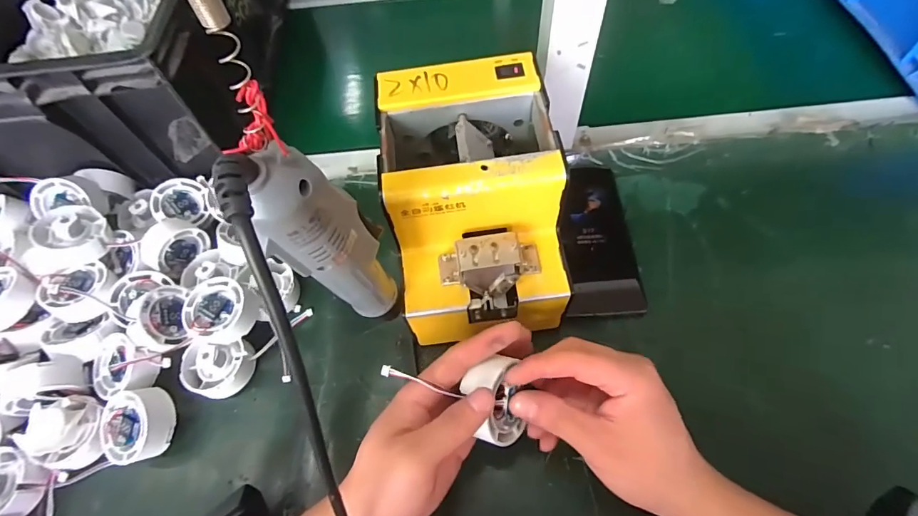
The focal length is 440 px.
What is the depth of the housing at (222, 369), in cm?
37.7
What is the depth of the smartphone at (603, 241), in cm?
42.1
